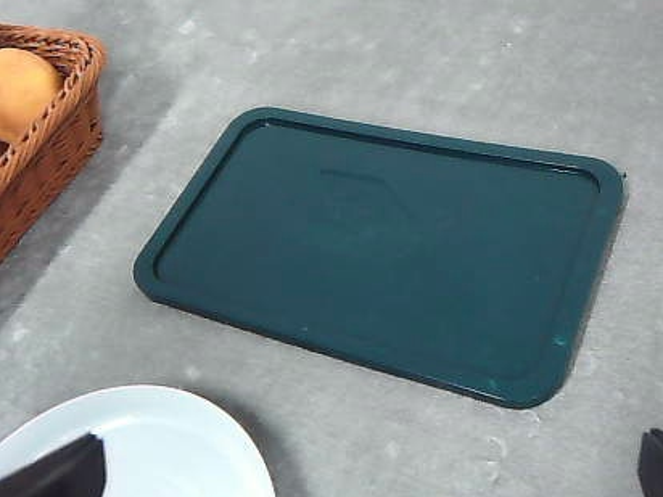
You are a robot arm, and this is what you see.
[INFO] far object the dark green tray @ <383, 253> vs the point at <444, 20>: the point at <444, 20>
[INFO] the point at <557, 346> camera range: 35.4 cm
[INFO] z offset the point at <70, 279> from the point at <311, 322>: 7.0 cm
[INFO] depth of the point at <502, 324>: 37.2 cm
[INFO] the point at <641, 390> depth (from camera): 33.9 cm
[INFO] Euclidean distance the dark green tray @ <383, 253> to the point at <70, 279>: 20.4 cm
